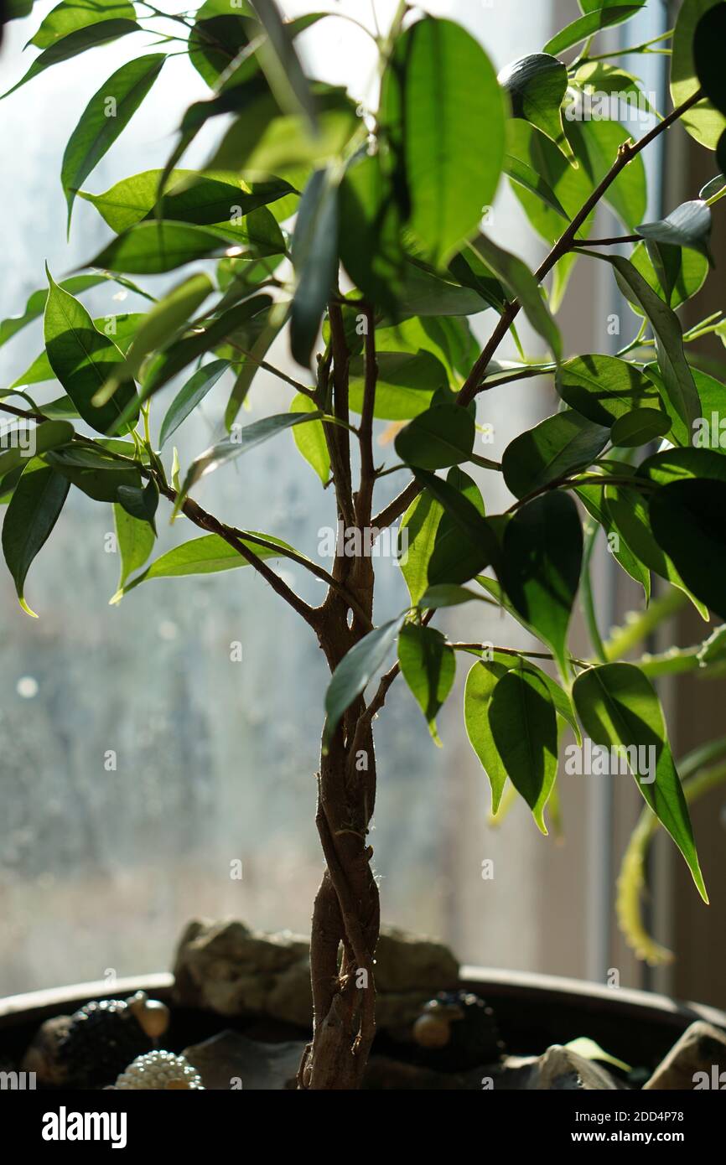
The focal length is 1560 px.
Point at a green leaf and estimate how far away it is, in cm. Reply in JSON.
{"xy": [444, 132], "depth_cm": 38.2}
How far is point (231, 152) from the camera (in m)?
0.377
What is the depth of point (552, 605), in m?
0.436
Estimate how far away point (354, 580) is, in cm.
53.5
